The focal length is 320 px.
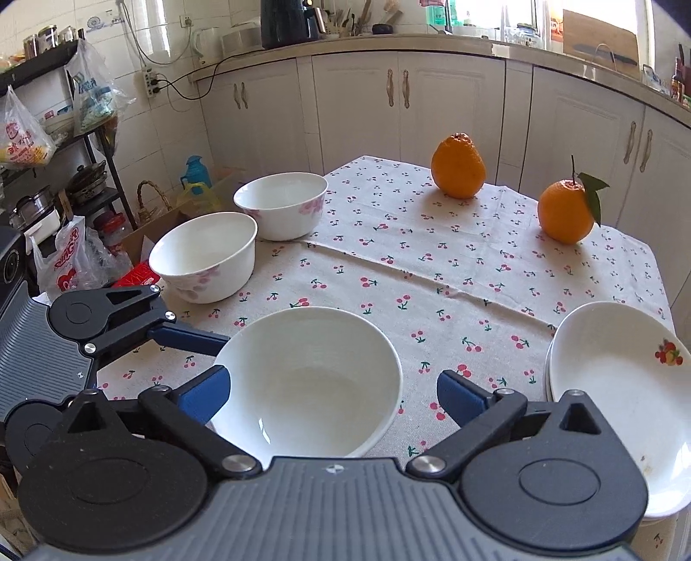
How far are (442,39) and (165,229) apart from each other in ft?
3.636

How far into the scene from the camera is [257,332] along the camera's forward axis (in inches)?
7.14

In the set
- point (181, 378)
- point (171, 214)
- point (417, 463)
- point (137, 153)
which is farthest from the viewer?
point (137, 153)

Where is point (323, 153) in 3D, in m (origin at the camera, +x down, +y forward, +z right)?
(-0.627, 1.318, -0.046)

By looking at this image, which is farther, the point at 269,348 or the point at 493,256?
the point at 493,256

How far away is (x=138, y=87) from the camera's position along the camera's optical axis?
1.172 meters

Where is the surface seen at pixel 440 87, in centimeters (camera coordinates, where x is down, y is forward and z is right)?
(-69.0, 85.9, 35.0)

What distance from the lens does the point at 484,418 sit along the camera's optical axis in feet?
0.240

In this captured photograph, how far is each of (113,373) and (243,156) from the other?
5.412ft

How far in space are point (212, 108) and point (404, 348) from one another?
1.833 meters

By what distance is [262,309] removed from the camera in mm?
290

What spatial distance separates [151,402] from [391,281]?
25.4cm

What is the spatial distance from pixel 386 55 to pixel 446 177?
0.815m

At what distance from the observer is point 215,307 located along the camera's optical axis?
29.5 cm

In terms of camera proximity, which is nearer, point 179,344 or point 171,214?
point 179,344

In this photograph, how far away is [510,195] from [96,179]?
1536 millimetres

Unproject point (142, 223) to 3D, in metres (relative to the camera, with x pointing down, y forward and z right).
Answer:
(-0.305, 1.154, -0.802)

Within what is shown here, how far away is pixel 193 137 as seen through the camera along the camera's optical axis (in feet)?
5.213

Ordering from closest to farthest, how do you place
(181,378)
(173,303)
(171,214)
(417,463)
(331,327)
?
(417,463)
(331,327)
(181,378)
(173,303)
(171,214)

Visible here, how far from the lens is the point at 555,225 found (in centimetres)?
32.6

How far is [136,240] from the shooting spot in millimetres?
930

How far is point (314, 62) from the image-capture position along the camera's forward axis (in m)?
1.034

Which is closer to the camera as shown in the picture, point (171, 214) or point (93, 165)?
point (171, 214)
